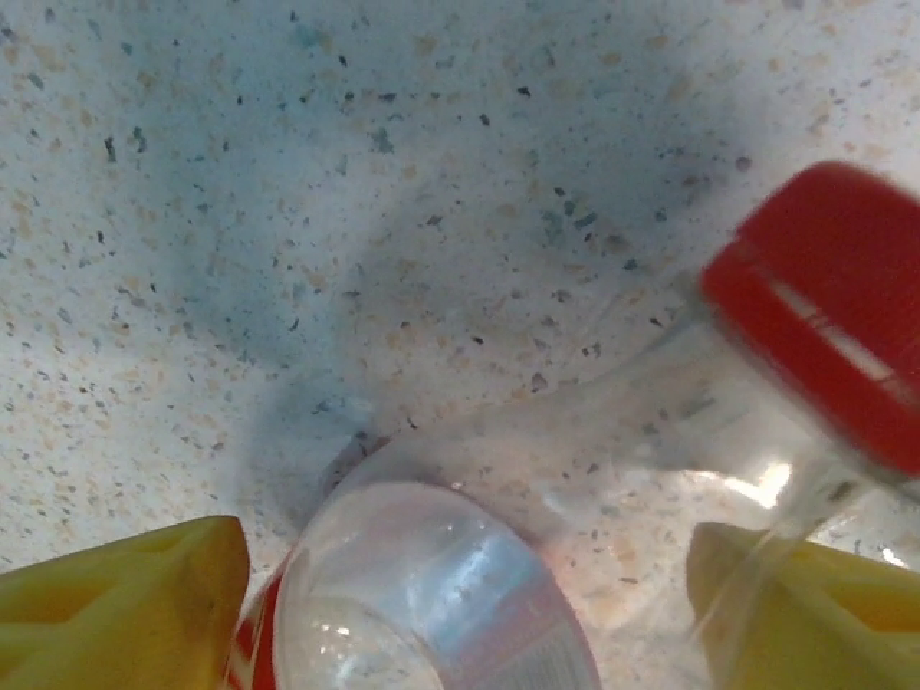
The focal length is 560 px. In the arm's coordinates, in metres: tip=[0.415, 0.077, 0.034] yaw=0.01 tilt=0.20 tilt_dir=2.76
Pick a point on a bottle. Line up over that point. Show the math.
Bottle: at (417, 605)
Where the gripper would land: (488, 473)
Error right in the picture ~ -0.011 m
Error up in the picture ~ -0.019 m
Picture right, in the arm's axes = (cos(yaw), sin(yaw)) = (cos(0.01), sin(0.01)) = (1.000, 0.010)
Picture up, in the arm's axes = (-sin(yaw), cos(yaw)) = (-0.010, 1.000)
Move = error right * picture right + error up * picture up = -0.011 * (1.000, 0.010) + (-0.019) * (-0.010, 1.000) = (-0.011, -0.019) m
New position = tip + move = (0.415, 0.077) + (-0.011, -0.019) = (0.404, 0.058) m
Length of the move = sqrt((-0.011)**2 + (-0.019)**2) = 0.022 m
Lined up to begin with (within 0.02 m)? 0.022 >= 0.02, so no
